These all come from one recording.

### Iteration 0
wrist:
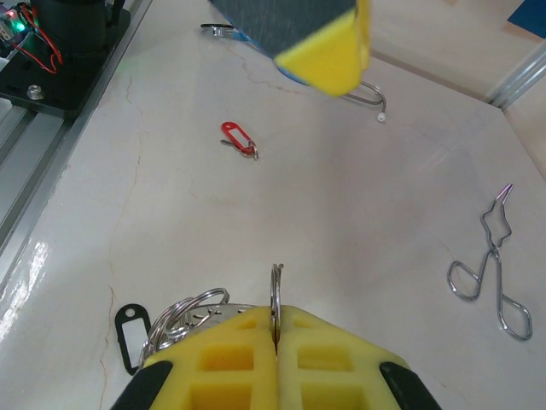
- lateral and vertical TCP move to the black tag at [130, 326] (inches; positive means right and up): [-3.9, -4.1]

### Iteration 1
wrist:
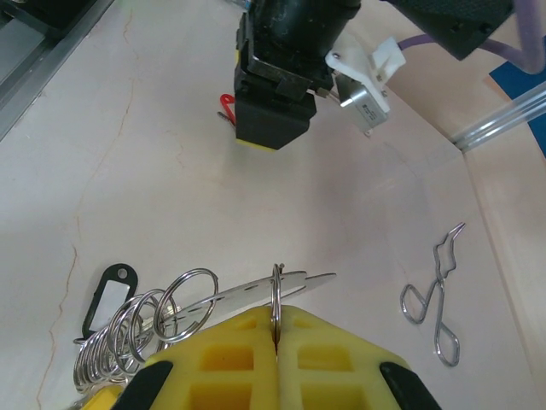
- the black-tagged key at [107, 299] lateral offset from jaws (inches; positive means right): -4.0

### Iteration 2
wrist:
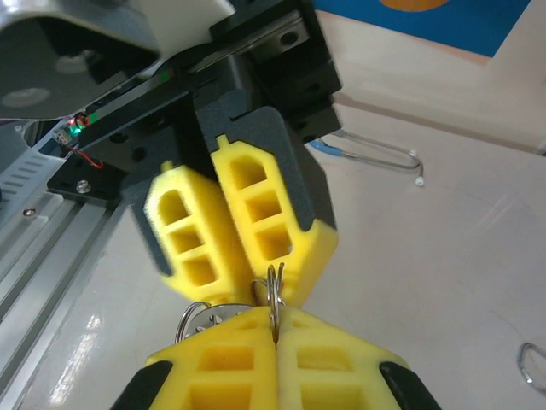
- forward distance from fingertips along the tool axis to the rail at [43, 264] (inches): 6.1

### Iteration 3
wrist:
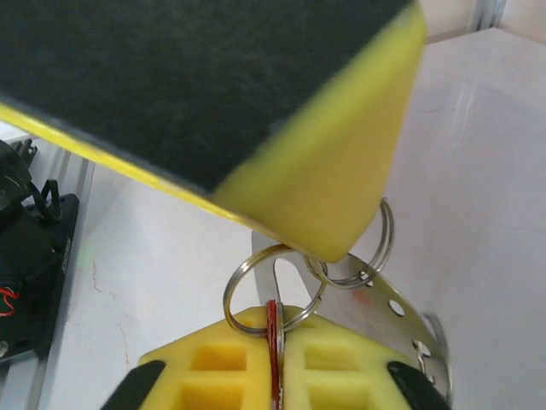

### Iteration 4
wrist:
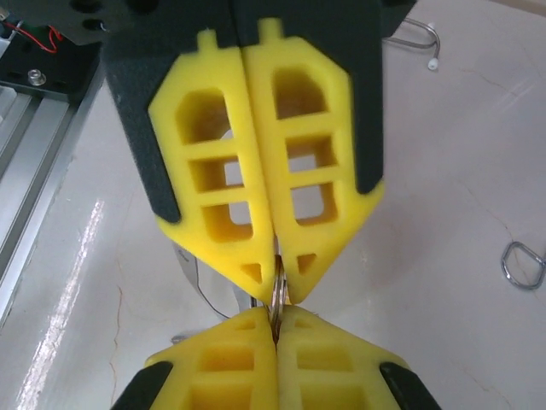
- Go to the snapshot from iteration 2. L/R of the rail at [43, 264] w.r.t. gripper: left

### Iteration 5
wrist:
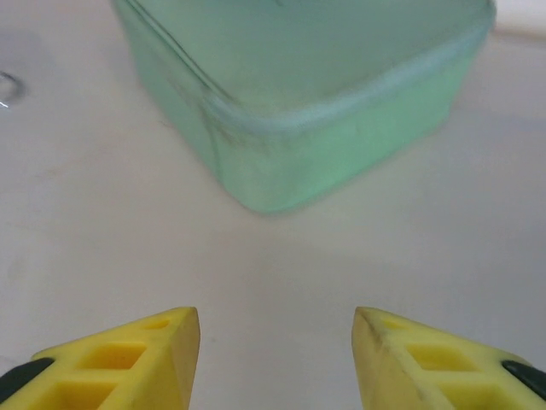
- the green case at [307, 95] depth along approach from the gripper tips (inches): 4.8
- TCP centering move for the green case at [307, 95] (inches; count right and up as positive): [+0.7, +1.7]
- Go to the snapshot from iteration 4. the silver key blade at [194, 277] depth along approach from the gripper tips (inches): 5.0
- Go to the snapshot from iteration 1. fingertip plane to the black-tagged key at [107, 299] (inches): 3.3
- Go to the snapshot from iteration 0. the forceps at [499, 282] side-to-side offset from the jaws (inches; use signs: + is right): +10.4
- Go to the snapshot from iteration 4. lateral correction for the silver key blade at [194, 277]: left
